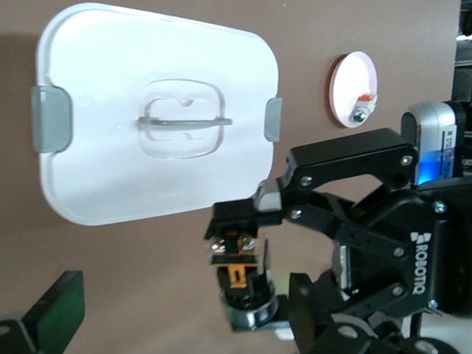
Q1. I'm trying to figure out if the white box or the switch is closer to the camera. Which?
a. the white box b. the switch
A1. b. the switch

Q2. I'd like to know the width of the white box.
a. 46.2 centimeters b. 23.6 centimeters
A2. b. 23.6 centimeters

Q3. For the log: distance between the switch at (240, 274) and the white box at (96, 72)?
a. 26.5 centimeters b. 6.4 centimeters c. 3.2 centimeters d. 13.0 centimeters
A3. a. 26.5 centimeters

